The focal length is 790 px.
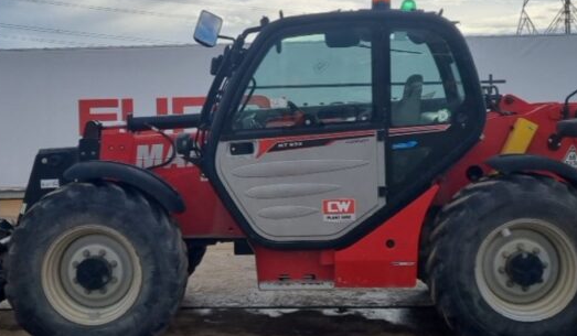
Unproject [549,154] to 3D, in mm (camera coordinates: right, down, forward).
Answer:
(1739, -90, 5372)

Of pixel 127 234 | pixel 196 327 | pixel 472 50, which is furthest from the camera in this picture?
pixel 472 50

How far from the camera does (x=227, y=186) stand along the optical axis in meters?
5.09

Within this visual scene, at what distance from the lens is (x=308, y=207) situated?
5116 mm

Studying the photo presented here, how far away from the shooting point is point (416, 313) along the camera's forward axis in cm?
624

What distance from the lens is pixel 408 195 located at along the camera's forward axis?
5116mm

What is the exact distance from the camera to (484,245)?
16.2 ft

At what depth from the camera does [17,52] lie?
13.7m

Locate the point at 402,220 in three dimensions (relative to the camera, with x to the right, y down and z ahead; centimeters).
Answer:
(72, 34, 512)

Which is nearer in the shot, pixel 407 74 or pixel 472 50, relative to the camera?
pixel 407 74

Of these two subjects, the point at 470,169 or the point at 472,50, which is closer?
the point at 470,169

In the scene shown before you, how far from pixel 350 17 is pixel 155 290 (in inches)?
83.9

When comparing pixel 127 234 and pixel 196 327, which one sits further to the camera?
pixel 196 327

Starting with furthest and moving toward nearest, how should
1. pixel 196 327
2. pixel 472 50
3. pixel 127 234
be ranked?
pixel 472 50, pixel 196 327, pixel 127 234

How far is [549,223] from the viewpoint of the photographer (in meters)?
4.94

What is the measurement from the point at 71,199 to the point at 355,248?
1834 mm

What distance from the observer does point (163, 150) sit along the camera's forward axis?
5.53 m

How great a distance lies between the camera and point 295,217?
16.8 feet

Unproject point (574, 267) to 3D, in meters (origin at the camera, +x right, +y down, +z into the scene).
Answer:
(1.75, 0.61, 4.98)

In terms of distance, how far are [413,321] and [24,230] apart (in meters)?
2.92

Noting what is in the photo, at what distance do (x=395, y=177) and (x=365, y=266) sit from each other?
0.60 m

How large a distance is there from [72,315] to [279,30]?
225 cm

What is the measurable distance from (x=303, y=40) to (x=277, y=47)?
19cm
